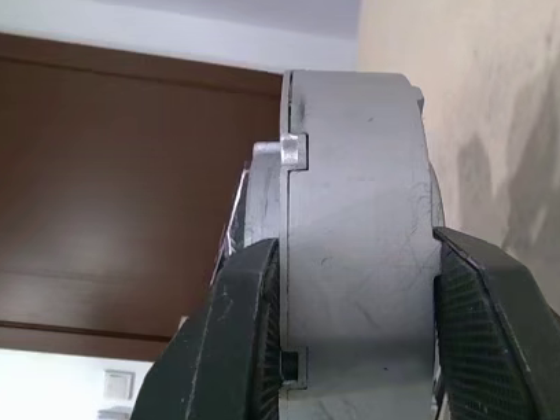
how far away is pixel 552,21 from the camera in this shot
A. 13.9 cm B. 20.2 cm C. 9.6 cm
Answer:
B. 20.2 cm
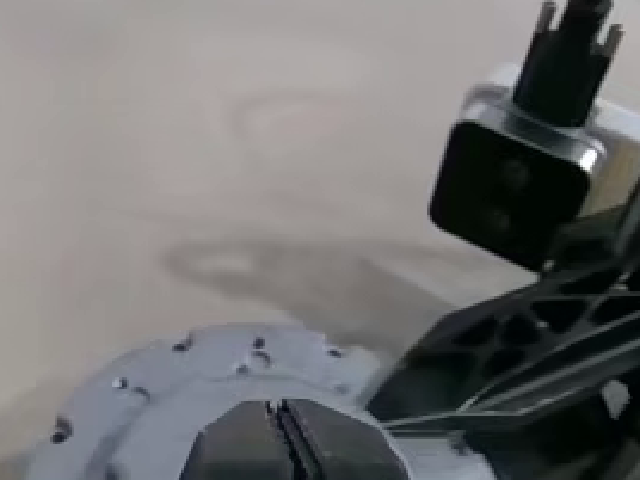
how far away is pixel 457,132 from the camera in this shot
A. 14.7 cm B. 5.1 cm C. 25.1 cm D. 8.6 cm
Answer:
C. 25.1 cm
